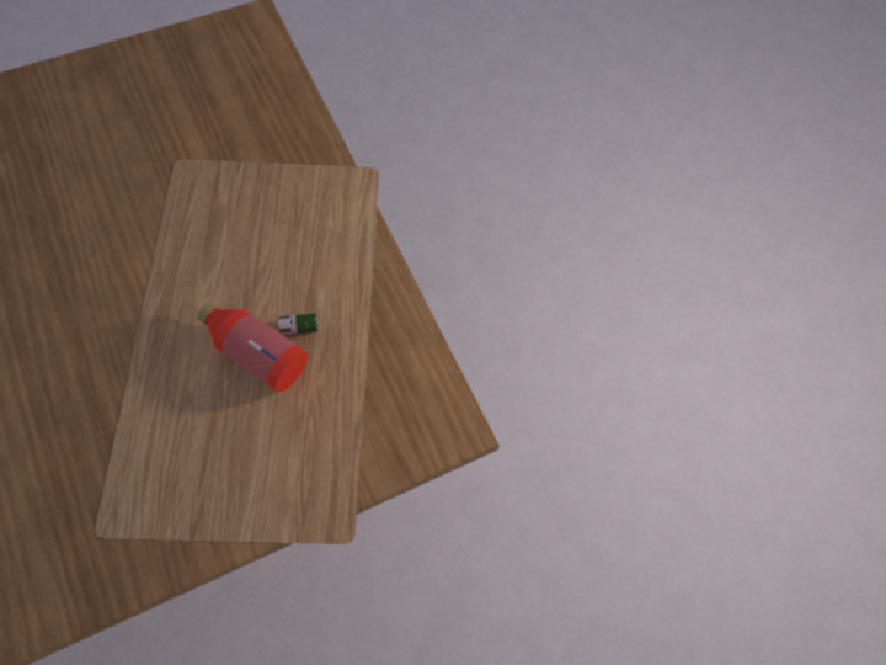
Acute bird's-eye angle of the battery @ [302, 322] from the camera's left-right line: 8 deg
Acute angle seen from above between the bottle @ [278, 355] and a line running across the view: 35 deg
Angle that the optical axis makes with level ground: 65 deg
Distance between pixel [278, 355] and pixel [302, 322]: 8cm
